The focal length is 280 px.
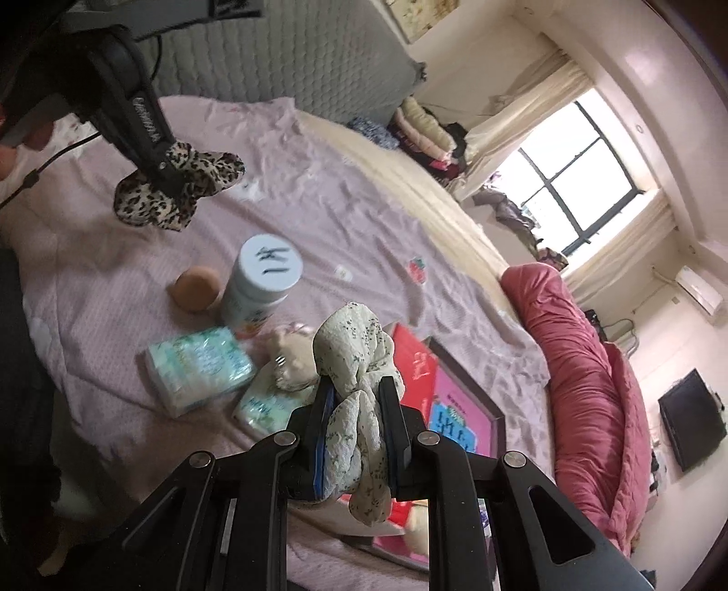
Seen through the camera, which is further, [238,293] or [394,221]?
[394,221]

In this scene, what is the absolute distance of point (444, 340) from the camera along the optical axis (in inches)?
18.96

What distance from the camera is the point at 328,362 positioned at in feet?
0.37

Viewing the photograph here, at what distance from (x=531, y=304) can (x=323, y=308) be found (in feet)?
3.31

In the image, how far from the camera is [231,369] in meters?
0.19

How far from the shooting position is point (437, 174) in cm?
180.8

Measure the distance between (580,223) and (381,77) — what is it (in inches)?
131.64

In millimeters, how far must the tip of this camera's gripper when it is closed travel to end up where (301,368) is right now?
82

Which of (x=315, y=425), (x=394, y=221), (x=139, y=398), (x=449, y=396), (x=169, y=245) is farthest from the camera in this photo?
(x=394, y=221)

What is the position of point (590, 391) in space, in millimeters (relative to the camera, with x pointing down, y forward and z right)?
(254, 633, 727)

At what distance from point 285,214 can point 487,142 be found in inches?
106.43

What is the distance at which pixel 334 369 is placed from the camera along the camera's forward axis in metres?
0.11

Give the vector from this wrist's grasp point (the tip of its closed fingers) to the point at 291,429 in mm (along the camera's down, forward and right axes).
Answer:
(4, -42, -24)

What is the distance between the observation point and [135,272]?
196mm

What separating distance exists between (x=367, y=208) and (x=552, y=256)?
2.93 metres

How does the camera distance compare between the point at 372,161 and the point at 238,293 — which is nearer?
the point at 238,293

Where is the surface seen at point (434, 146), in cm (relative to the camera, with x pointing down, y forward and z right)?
(-113.8, 165.4, 52.2)

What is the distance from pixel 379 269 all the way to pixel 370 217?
158mm

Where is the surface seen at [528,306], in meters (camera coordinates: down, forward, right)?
(-0.018, 1.021, 0.709)

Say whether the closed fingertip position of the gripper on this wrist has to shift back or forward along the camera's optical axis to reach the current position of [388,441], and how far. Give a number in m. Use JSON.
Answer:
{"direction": "back", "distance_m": 0.048}

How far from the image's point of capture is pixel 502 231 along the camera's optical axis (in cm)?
266.9

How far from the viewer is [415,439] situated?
77mm

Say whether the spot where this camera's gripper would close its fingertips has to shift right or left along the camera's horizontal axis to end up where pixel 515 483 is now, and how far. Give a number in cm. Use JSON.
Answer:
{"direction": "right", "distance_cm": 3.8}

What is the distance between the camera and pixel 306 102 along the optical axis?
0.83 meters

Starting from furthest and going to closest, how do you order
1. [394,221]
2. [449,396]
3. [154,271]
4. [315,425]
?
[394,221], [449,396], [154,271], [315,425]

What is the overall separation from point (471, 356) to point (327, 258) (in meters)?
0.35

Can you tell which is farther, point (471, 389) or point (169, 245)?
point (471, 389)
